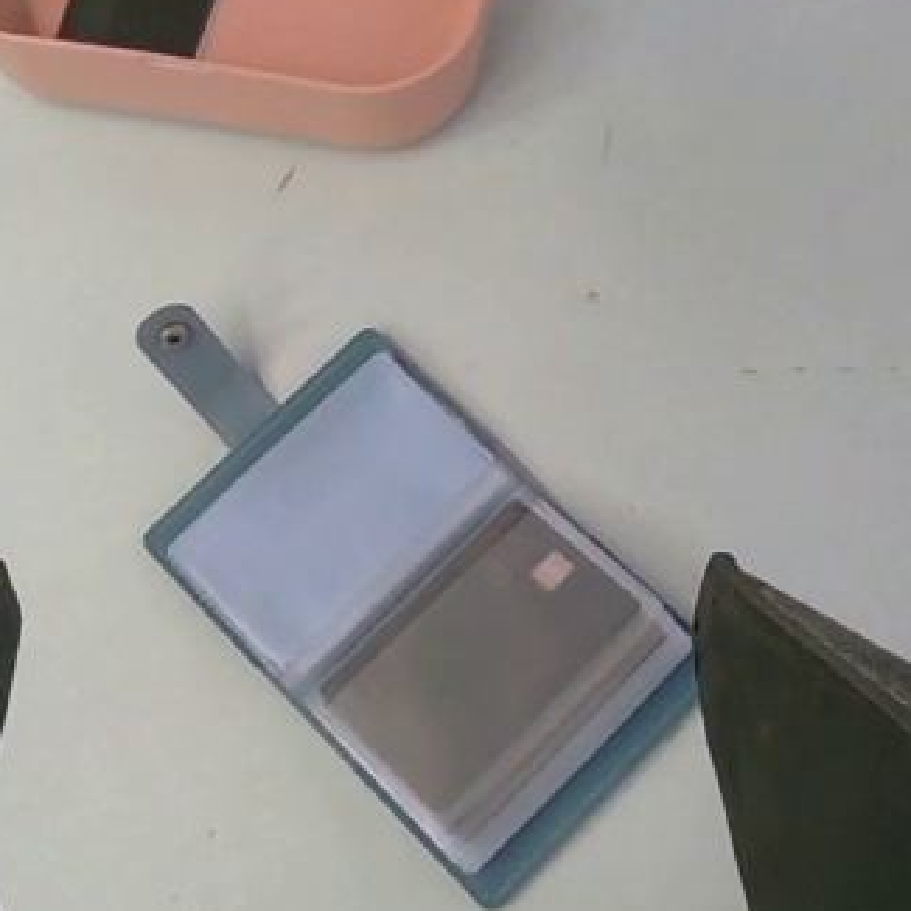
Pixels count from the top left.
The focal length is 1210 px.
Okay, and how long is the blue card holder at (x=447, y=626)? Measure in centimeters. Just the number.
20.0
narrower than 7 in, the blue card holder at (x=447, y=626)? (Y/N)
Y
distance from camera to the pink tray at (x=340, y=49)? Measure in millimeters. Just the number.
440
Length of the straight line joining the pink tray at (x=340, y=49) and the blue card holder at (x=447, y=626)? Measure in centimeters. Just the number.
21.6
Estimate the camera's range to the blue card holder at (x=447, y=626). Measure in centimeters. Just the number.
36.2
